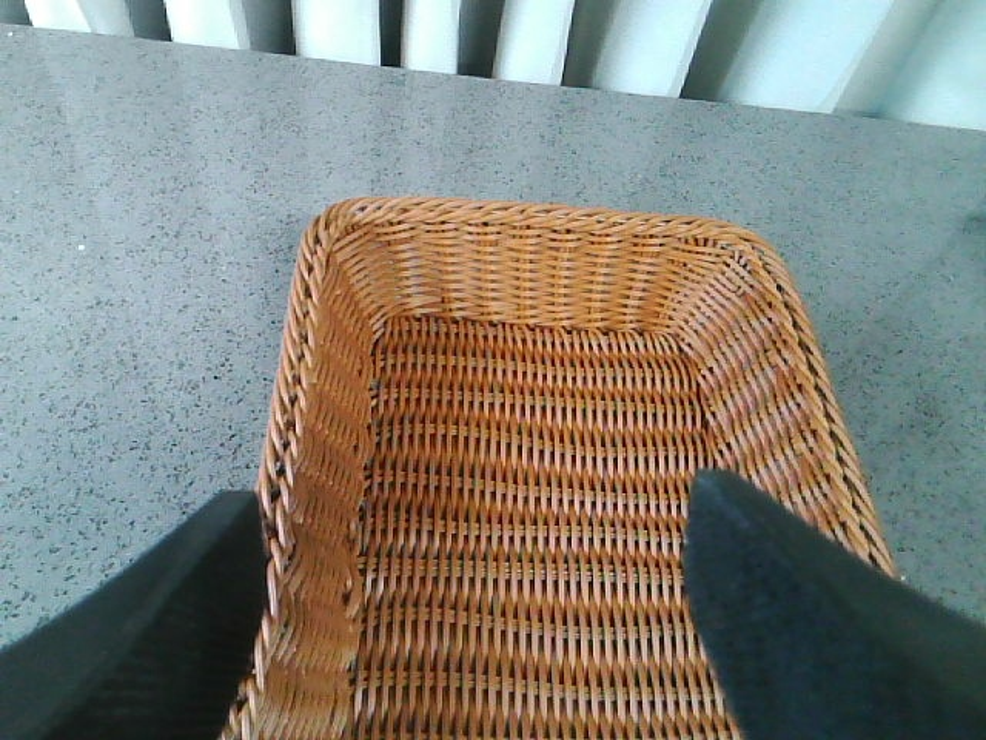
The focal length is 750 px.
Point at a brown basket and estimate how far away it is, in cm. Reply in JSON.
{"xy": [512, 378], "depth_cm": 39.4}
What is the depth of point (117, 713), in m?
0.070
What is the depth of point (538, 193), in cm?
50.2
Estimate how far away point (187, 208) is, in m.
0.454
